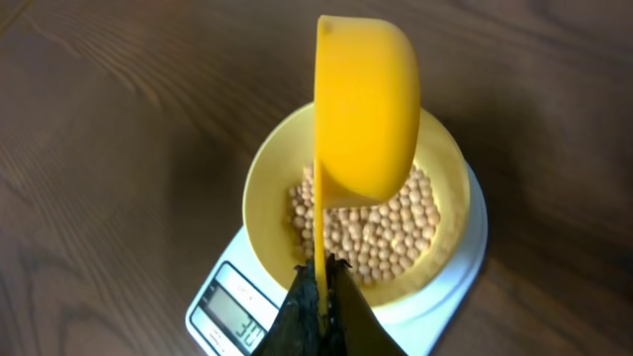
1. Which sits in front relative to the camera, the yellow measuring spoon at <366, 104> or the white scale at <223, 311>? Answer in a sentence.
When the yellow measuring spoon at <366, 104> and the white scale at <223, 311> are compared by distance to the camera, the closer is the yellow measuring spoon.
2. Depth estimate for pixel <335, 316>, please. A rough figure will do. Tell me briefly.
The range from the camera to pixel <335, 316> is 7 cm.
3. is the camera less than 9 cm away from pixel <507, 152>
no
4. Is pixel <553, 285> farther from the camera than pixel <595, 85>, or is it the other way around? Answer in a sentence.
Out of pixel <553, 285> and pixel <595, 85>, the one further from the camera is pixel <595, 85>.
5. How far would I have to move to get from the yellow measuring spoon at <366, 104> to the white scale at <223, 311> in a straight line? A rough figure will do. Answer in a sentence.
A string stretched from the yellow measuring spoon at <366, 104> to the white scale at <223, 311> would measure 20 cm.
6. The pale yellow bowl at <272, 214> — depth? A rough figure will do. Answer in a sentence.
The depth of the pale yellow bowl at <272, 214> is 20 cm.
7. Say the depth of pixel <612, 269>. A rough figure will do. Tell me briefly.
Pixel <612, 269> has a depth from the camera of 19 cm.
